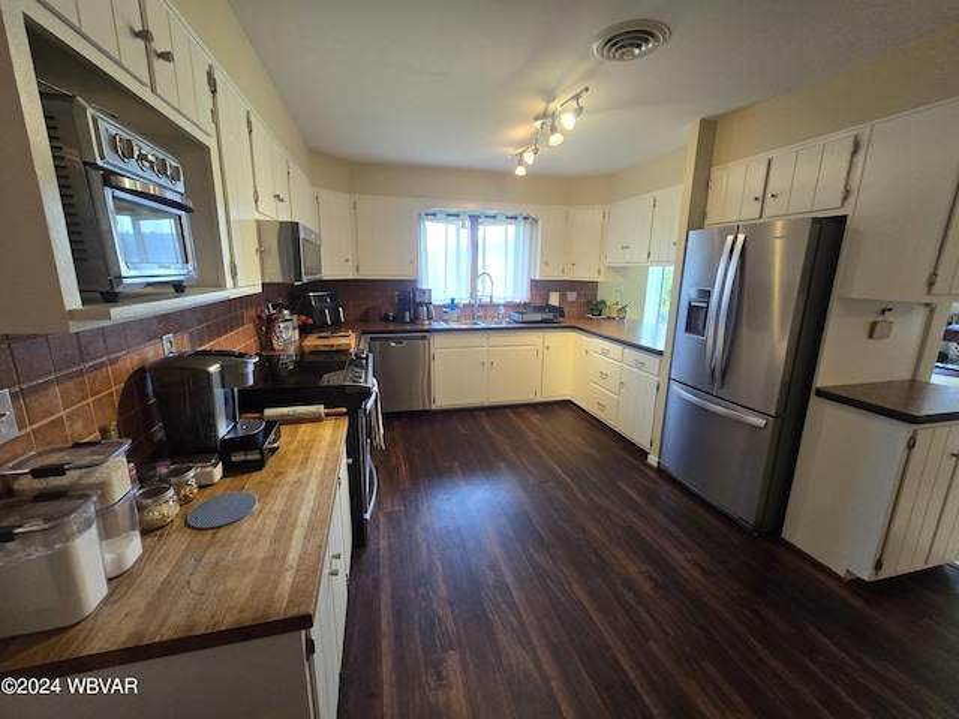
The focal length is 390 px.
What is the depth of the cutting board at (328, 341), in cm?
265.6
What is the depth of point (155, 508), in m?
1.00
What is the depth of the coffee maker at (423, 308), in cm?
409.0
